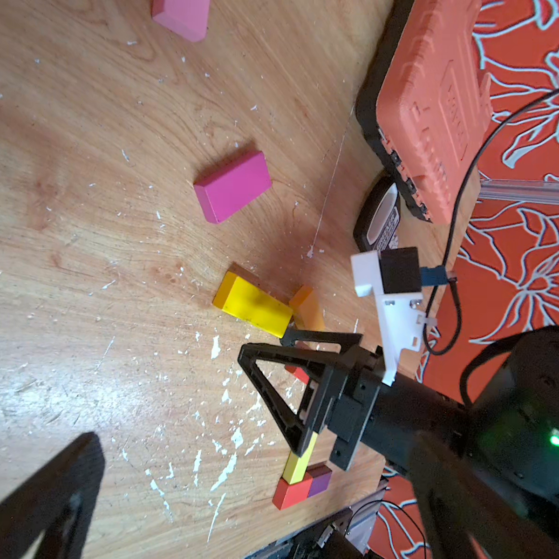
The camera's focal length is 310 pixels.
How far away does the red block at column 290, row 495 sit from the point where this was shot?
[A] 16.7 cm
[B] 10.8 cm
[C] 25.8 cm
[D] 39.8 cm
D
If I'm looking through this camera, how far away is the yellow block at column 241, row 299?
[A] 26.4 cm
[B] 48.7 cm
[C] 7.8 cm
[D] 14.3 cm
A
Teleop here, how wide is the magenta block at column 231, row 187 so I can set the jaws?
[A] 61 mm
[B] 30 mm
B
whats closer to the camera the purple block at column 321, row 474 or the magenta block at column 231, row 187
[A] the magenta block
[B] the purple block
A
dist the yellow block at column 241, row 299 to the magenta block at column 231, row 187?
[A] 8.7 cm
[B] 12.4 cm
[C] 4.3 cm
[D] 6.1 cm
A
